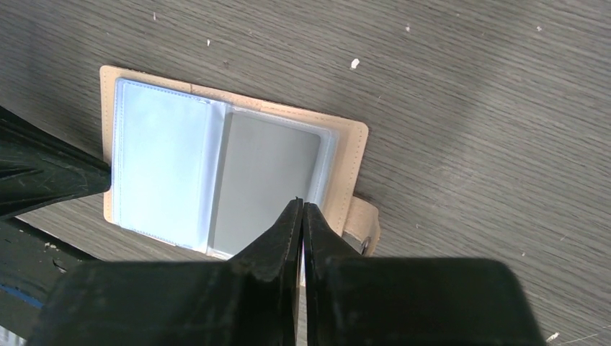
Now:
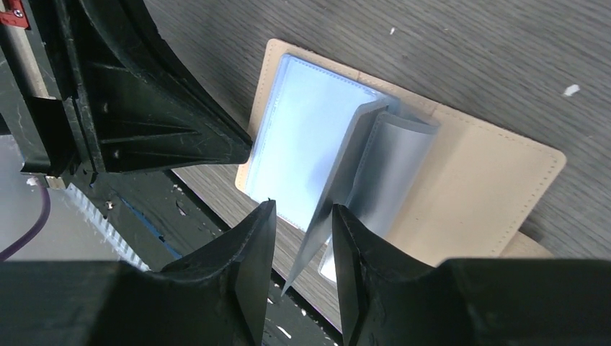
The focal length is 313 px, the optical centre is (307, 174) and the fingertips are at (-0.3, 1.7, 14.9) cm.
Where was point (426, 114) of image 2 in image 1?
[255, 112]
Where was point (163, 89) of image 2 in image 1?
out of view
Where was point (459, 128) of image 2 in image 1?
[284, 119]
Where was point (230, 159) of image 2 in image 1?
[88, 190]
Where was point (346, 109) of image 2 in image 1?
[190, 121]
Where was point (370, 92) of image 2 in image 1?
[206, 102]
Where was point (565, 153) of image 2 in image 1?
[366, 119]
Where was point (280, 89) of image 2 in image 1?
[122, 113]
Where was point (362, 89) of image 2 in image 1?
[197, 100]
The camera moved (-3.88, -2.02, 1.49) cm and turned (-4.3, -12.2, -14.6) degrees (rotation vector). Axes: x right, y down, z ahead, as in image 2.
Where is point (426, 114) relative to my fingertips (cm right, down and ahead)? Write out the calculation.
Match in image 1: (255, 112)
Lens distortion: small
Without the rotation = (255, 112) rotated by (4.3, 12.2, 14.6) degrees = (342, 85)
Shift in x = 342 - 426 = -84 px
Pixels from centre = 342 - 307 = 35 px
Depth = (focal length * move right - pixels from centre * move ahead) / shift = (313 * (-3.88) - 35 * 1.49) / (-84) = (-1214.44 - 52.15) / (-84) = -1266.59 / (-84) = 15.1 cm
Right of the camera = (x - centre x) * depth / focal length = (426 - 307) * 15.1 / 313 = 5.7 cm
Down from the camera = (y - centre y) * depth / focal length = (114 - 174) * 15.1 / 313 = -2.9 cm
Offset = (right, down, depth) - fingertips = (5.7, -2.9, 15.1) - (-0.3, 1.7, 14.9) = (6.0, -4.6, 0.2) cm
Between the fingers? no
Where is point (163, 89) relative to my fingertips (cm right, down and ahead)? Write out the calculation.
Match in image 1: out of view, so can't triangulate
Depth ≈ 14.2 cm
Right of the camera = (x - centre x) * depth / focal length = (163 - 307) * 14.2 / 313 = -6.5 cm
Down from the camera = (y - centre y) * depth / focal length = (89 - 174) * 14.2 / 313 = -3.9 cm
Offset = (right, down, depth) - fingertips = (-6.5, -3.9, 14.2) - (-0.3, 1.7, 14.9) = (-6.2, -5.6, -0.7) cm
Between the fingers? no
